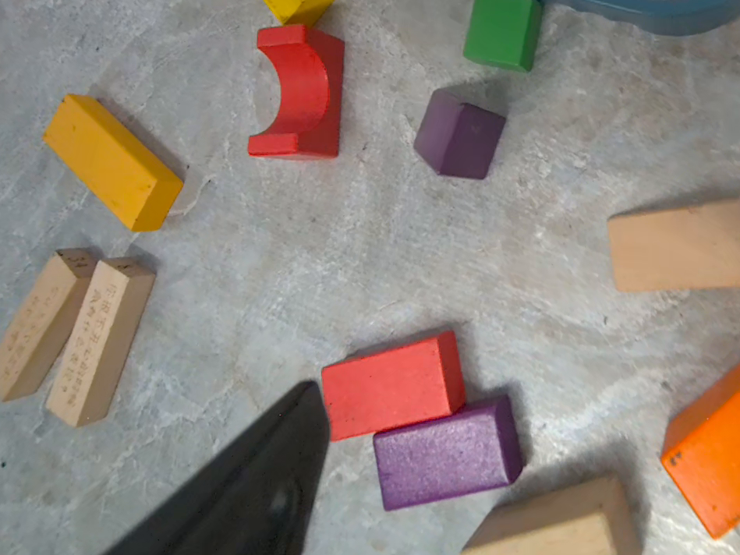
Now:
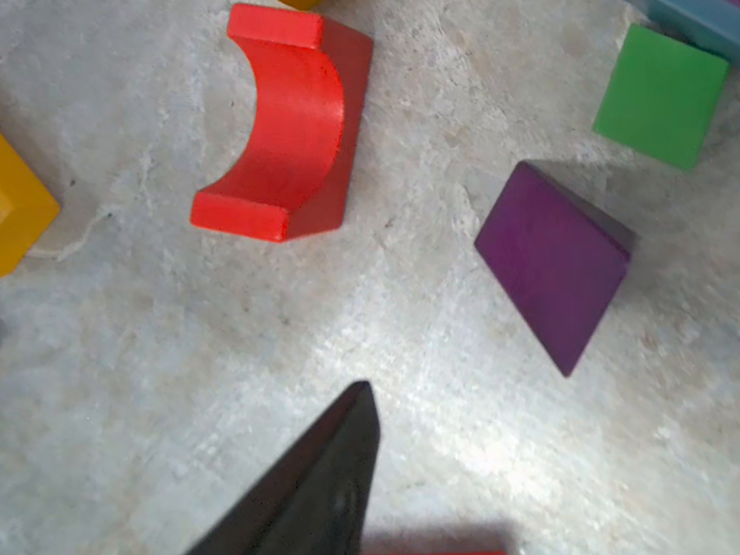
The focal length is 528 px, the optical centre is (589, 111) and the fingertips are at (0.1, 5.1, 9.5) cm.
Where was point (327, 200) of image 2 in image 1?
[325, 134]
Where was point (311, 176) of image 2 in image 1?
[312, 120]
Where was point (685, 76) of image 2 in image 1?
[507, 12]
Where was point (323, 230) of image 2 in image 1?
[326, 156]
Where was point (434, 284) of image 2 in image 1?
[394, 177]
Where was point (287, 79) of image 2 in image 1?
[292, 67]
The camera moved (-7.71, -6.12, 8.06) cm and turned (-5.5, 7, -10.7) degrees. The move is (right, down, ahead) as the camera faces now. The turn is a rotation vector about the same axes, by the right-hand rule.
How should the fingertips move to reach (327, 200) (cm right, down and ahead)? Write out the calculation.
Match in image 1: (325, 134)
Lens distortion: small
Corrected for the turn = (325, 134) rotated by (5.5, -7, 10.7) degrees = (243, 24)
Shift in y = 24 - 200 = -176 px
Pixels from centre = 24 - 111 = -87 px
Depth = (focal length * move down - pixels from centre * move ahead) / shift = (528 * (-6.12) - (-87) * 8.06) / (-176) = (-3231.36 - (-701.22)) / (-176) = -2530.14 / (-176) = 14.4 cm
Right of the camera = (x - centre x) * depth / focal length = (327 - 589) * 14.4 / 528 = -7.1 cm
Down from the camera = (y - centre y) * depth / focal length = (200 - 111) * 14.4 / 528 = 2.4 cm
Offset = (right, down, depth) - fingertips = (-7.1, 2.4, 14.4) - (0.1, 5.1, 9.5) = (-7.2, -2.7, 4.9) cm
Between the fingers? no
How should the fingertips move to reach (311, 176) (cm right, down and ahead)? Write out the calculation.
Match in image 1: (312, 120)
Lens distortion: small
Corrected for the turn = (312, 120) rotated by (5.5, -7, 10.7) degrees = (230, 6)
Shift in y = 6 - 176 = -170 px
Pixels from centre = 6 - 111 = -105 px
Depth = (focal length * move down - pixels from centre * move ahead) / shift = (528 * (-6.12) - (-105) * 8.06) / (-170) = (-3231.36 - (-846.3)) / (-170) = -2385.06 / (-170) = 14.0 cm
Right of the camera = (x - centre x) * depth / focal length = (311 - 589) * 14.0 / 528 = -7.4 cm
Down from the camera = (y - centre y) * depth / focal length = (176 - 111) * 14.0 / 528 = 1.7 cm
Offset = (right, down, depth) - fingertips = (-7.4, 1.7, 14.0) - (0.1, 5.1, 9.5) = (-7.5, -3.4, 4.5) cm
Between the fingers? no
